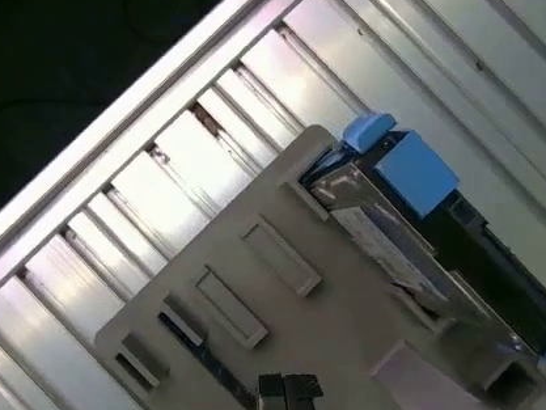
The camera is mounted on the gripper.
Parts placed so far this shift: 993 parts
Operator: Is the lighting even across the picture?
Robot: No, the metal on the left has a bright glare while the top left corner is very dark.
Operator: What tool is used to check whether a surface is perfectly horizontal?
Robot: A spirit level
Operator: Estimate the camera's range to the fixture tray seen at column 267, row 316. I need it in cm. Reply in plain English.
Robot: The depth of the fixture tray seen at column 267, row 316 is 32.7 cm.
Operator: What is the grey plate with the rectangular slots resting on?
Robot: The grey plate is resting on a ribbed, silvery metal surface.
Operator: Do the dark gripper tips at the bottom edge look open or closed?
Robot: They look closed, or nearly so.
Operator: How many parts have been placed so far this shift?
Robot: So far this shift, 993 parts have been placed.
